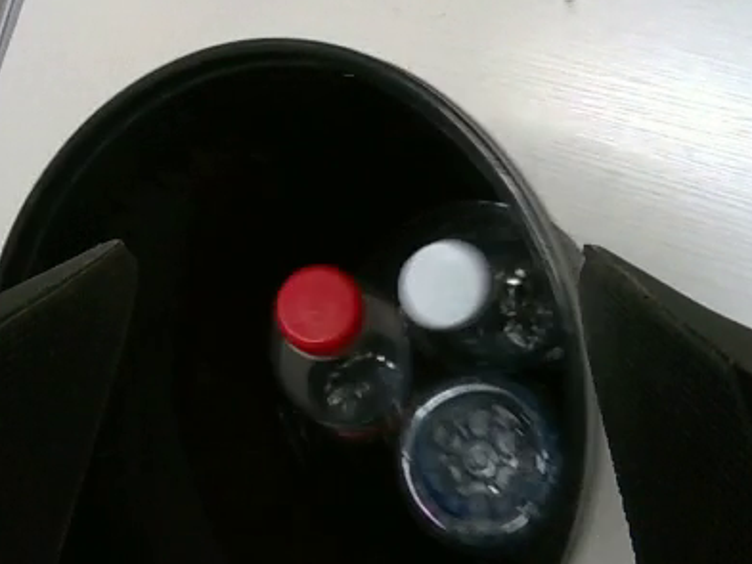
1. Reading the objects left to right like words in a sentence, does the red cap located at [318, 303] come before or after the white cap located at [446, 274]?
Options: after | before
before
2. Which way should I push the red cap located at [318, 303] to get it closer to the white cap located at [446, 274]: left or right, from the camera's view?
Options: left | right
right
